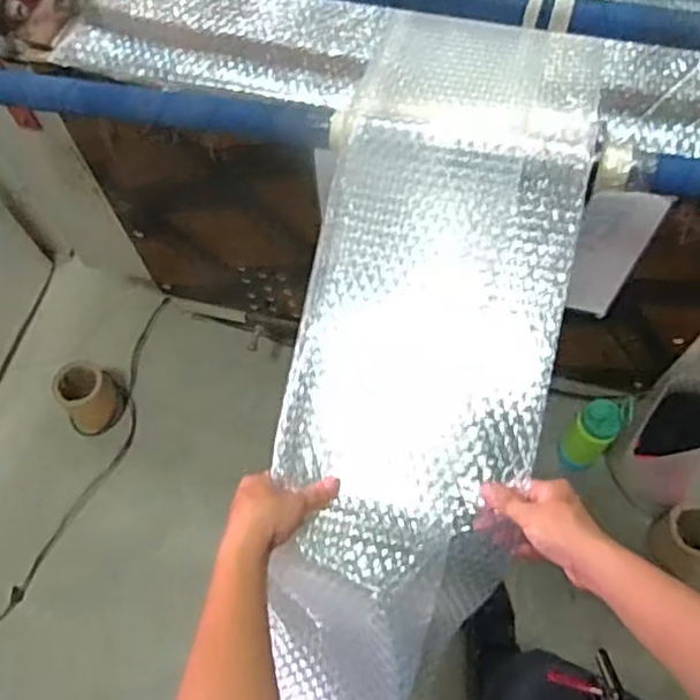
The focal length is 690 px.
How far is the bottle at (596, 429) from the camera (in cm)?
127.6
